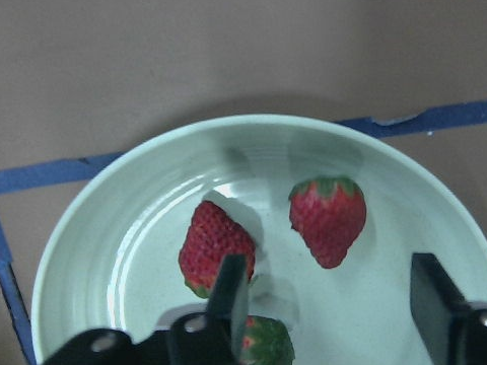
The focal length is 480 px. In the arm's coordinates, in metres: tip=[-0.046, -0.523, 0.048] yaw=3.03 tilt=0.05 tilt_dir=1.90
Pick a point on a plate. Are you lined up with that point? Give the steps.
Plate: at (109, 271)
Where the gripper would land: (325, 239)
Gap right in the image ≈ -0.093 m
Gap up in the image ≈ -0.017 m
Image right, in the arm's axes = (cos(yaw), sin(yaw)) = (cos(3.03), sin(3.03)) = (-0.994, 0.111)
Image up, in the arm's axes = (-sin(yaw), cos(yaw)) = (-0.111, -0.994)
Move = gap right × image right + gap up × image up = -0.093 × (-0.994, 0.111) + (-0.017) × (-0.111, -0.994) = (0.094, 0.007) m
New position = tip + move = (-0.046, -0.523) + (0.094, 0.007) = (0.048, -0.516) m
Distance to move = √(0.094² + 0.007²) = 0.094 m
Lined up (within 0.02 m)? 0.094 ≥ 0.02, so no
